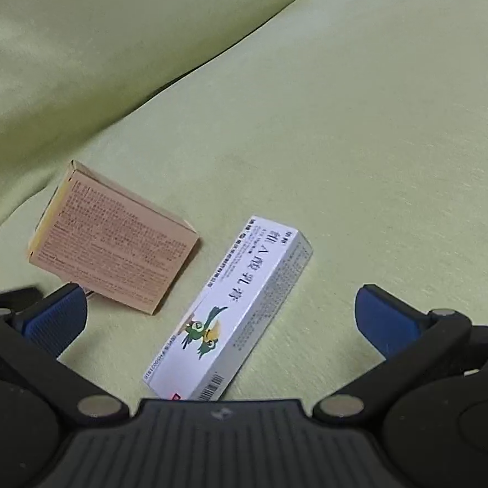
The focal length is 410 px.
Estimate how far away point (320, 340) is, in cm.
19.8
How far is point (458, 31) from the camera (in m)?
0.341
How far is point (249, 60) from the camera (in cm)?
51.3
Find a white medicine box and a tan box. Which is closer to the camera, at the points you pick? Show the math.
White medicine box: at (235, 308), depth ≈ 20.4 cm
Tan box: at (115, 242), depth ≈ 25.4 cm
Depths: 20.4 < 25.4
Closer: white medicine box
